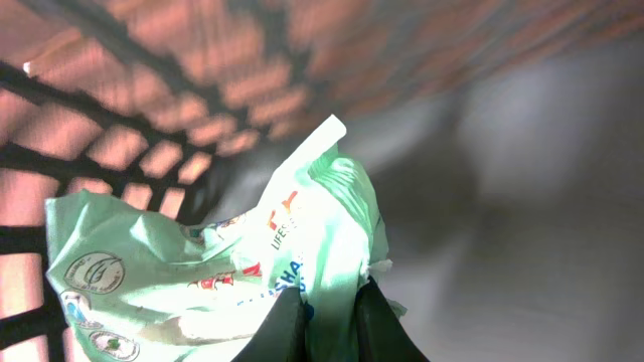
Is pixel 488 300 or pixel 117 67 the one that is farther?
pixel 488 300

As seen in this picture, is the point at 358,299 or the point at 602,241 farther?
the point at 602,241

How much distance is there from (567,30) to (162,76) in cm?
15.2

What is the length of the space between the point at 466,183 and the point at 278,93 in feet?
0.339

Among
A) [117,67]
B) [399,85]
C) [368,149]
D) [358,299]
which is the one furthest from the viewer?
[368,149]

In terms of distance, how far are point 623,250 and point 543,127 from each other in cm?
6.6

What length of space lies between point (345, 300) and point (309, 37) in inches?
3.08

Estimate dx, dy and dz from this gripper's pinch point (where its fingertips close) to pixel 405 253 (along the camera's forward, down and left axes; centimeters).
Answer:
(7.6, 0.4, -4.3)

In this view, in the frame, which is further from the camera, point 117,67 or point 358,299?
point 117,67

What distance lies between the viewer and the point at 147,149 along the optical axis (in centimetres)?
14.6

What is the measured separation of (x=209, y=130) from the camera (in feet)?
0.496

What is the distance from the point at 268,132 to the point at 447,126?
0.303ft

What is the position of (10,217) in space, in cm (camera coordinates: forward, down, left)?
(11.4, 1.3, 11.1)

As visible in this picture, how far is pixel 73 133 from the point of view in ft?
0.383

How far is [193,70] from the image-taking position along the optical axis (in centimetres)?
10.6

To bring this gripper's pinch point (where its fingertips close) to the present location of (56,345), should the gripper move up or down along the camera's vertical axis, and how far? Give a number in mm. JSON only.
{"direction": "down", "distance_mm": 29}

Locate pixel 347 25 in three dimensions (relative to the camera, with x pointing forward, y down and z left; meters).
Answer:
(0.100, -0.048, -0.007)

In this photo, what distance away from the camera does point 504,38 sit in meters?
0.125

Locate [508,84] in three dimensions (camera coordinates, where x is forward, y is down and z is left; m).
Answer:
(0.158, -0.047, -0.090)

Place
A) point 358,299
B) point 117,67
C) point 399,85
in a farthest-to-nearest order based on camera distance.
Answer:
point 399,85 → point 117,67 → point 358,299

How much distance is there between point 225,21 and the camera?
0.288ft

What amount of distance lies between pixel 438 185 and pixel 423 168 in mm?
12

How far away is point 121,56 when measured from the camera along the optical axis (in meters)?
0.092

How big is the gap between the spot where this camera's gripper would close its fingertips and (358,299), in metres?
0.025

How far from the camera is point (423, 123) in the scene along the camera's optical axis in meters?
0.170

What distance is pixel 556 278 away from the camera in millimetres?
154

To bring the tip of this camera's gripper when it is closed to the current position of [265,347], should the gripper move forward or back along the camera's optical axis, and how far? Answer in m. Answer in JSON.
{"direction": "back", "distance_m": 0.037}
